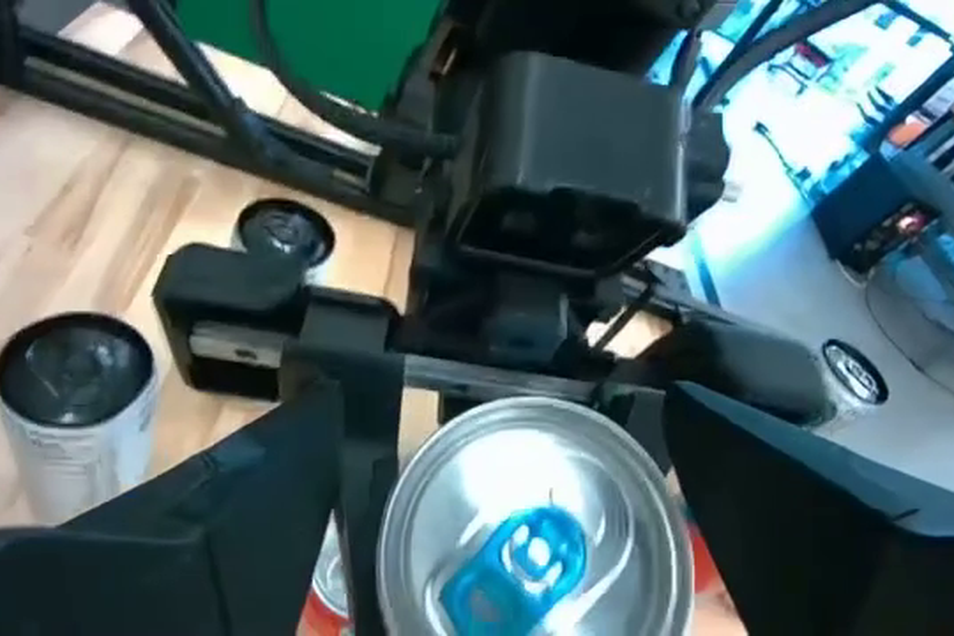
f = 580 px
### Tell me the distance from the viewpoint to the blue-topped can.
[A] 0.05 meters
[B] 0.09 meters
B

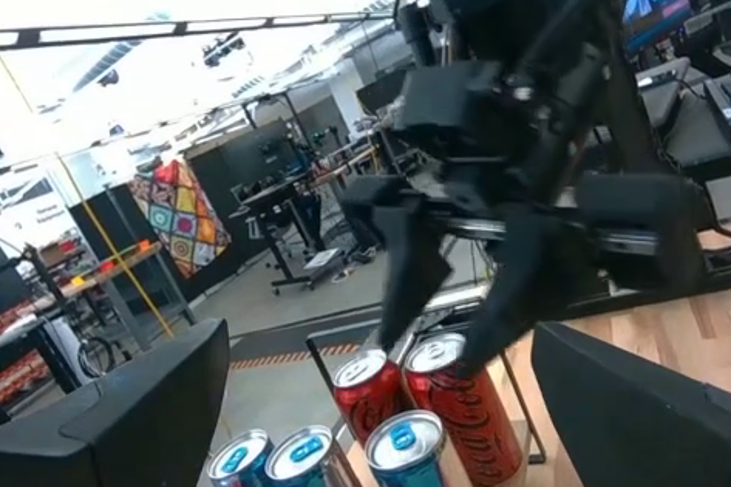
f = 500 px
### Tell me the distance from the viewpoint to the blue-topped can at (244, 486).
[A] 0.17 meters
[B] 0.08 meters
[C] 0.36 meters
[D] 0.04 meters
C

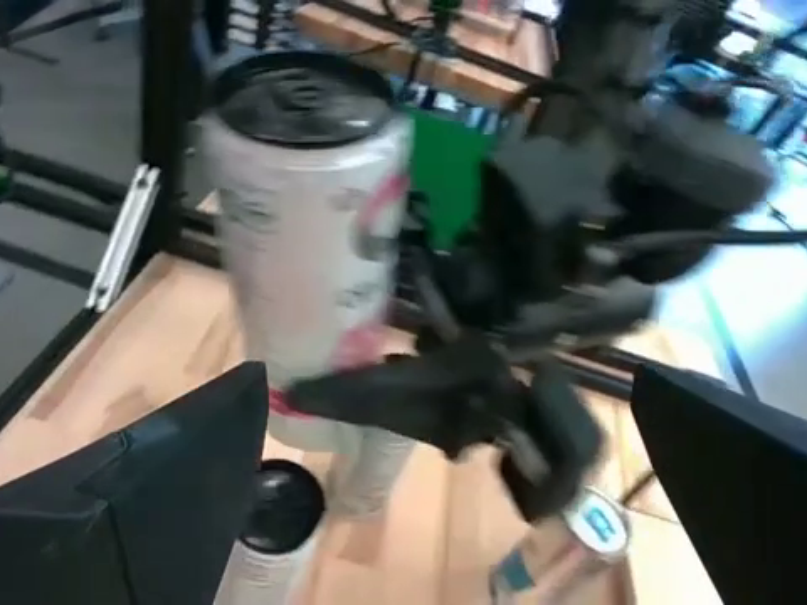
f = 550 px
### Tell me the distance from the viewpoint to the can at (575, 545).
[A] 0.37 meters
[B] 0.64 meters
A

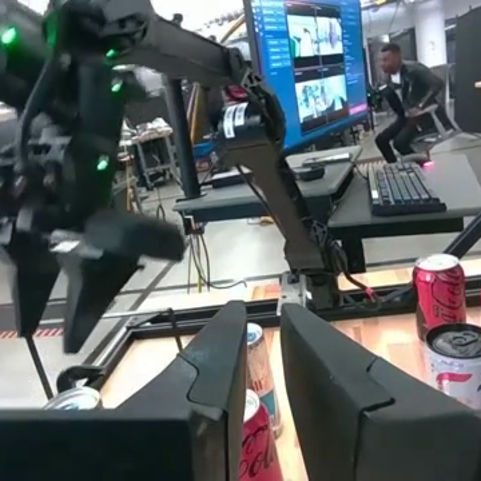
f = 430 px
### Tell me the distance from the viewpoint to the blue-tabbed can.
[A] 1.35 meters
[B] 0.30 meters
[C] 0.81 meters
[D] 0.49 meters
D

